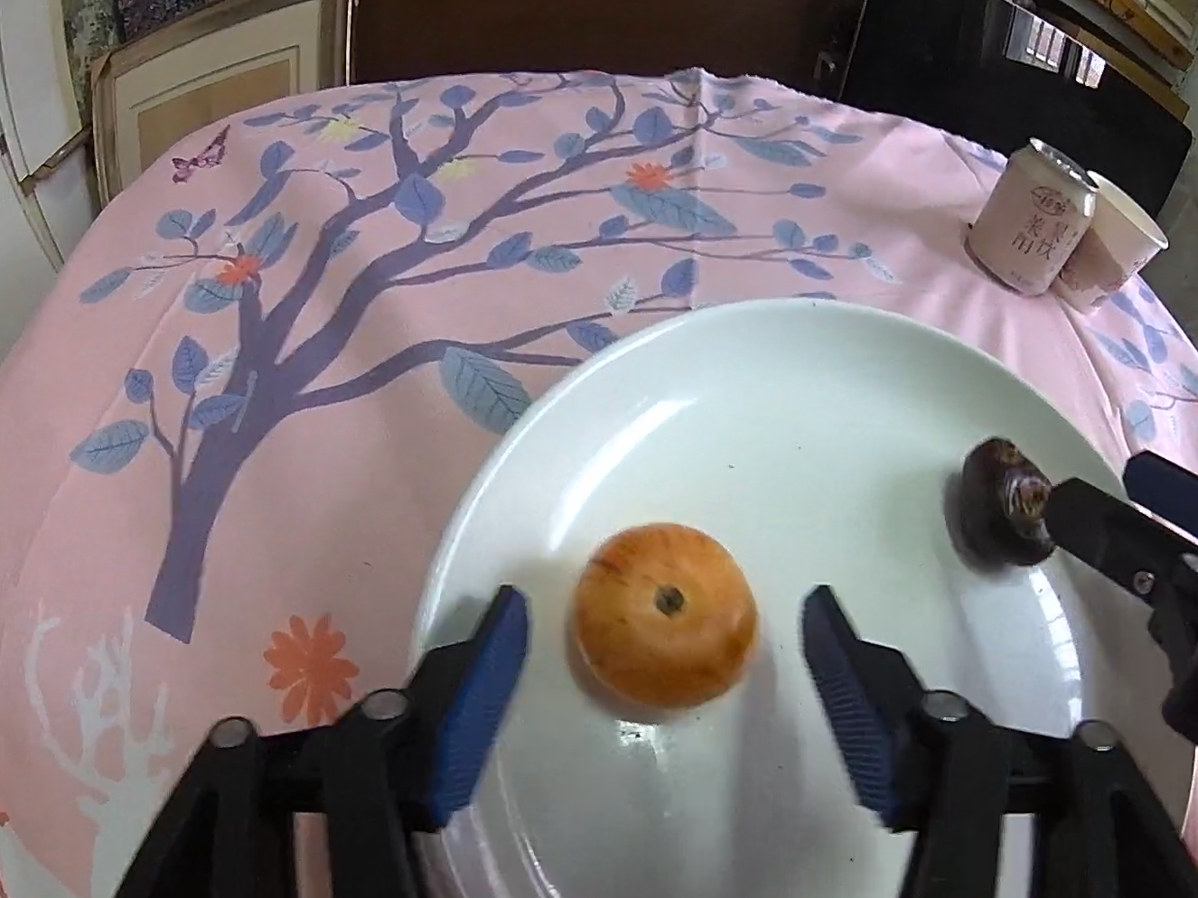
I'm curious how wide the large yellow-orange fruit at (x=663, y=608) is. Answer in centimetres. 4cm or so.
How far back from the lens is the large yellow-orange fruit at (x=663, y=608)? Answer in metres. The camera is 0.12m from the large yellow-orange fruit at (x=663, y=608).
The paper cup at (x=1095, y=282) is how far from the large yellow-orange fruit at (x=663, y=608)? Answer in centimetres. My estimate is 37cm.
